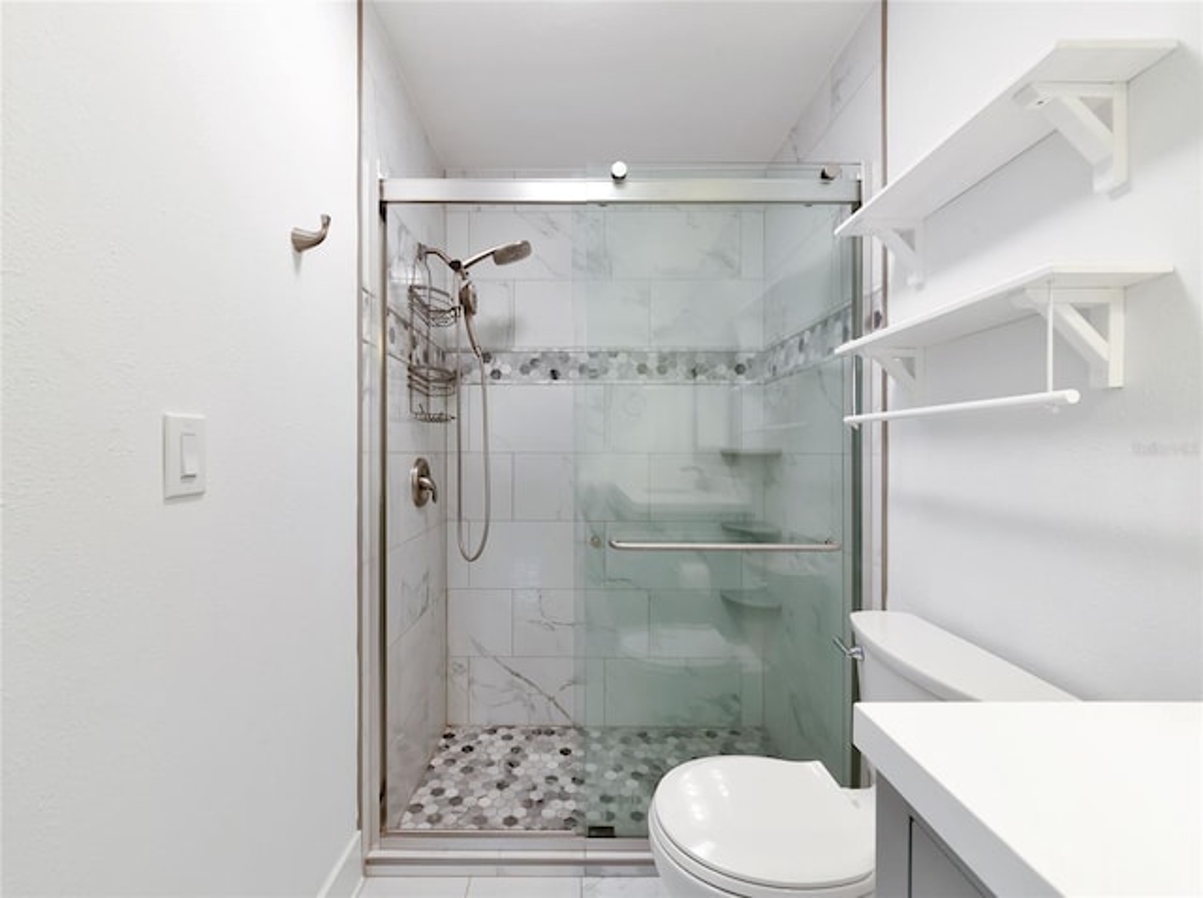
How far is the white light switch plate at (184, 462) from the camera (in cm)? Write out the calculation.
Edge pixels: (183, 414), (183, 498)
Real span ≈ 12.0 cm
Apparent span = 498 - 414 = 84 px
Focal length ≈ 600 px
Distance = focal length * real span / apparent span = 600 * 12.0 / 84 = 85.7 cm
